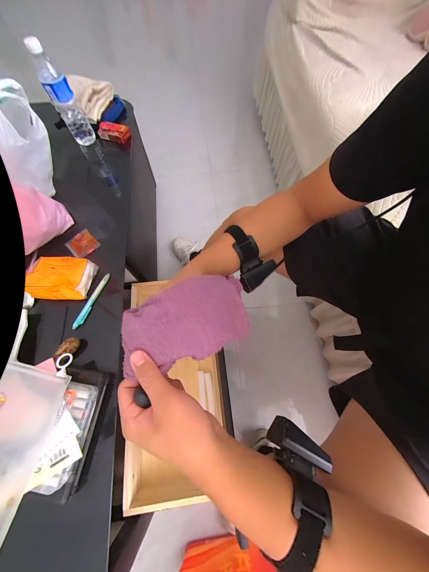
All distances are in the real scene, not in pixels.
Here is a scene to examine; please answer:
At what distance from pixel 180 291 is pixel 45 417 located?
0.319 m

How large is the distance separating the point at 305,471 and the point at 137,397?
0.191 meters

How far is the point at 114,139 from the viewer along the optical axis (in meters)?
0.636

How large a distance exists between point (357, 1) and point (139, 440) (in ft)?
4.428

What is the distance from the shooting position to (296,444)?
0.226 meters

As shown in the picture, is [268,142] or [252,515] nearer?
[252,515]

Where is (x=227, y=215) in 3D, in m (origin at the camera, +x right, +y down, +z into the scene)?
(0.063, -0.355, 1.005)

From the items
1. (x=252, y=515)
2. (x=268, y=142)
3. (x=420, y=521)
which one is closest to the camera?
(x=252, y=515)

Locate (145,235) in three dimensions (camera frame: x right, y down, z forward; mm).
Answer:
(-308, -228, 904)

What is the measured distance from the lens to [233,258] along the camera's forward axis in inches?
13.10

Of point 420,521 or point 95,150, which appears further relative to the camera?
point 95,150

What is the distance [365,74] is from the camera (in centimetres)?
64.6

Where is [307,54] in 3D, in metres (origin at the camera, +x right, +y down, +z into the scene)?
(0.338, -0.838, 0.729)

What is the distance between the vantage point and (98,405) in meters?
0.385

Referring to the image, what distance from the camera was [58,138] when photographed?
0.653 m

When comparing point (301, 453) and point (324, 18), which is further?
point (324, 18)

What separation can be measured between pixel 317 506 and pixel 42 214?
2.197 feet

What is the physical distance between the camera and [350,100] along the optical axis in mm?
641

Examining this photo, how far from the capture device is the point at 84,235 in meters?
0.523

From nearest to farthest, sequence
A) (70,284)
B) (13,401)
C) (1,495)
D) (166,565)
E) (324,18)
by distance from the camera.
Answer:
(1,495)
(13,401)
(70,284)
(166,565)
(324,18)

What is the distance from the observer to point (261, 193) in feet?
3.389

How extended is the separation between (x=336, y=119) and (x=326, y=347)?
2.515ft

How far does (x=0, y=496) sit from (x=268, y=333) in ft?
2.555
